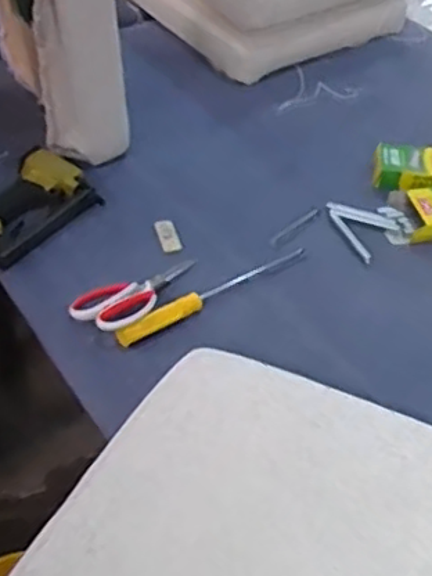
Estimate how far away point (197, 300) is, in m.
0.99
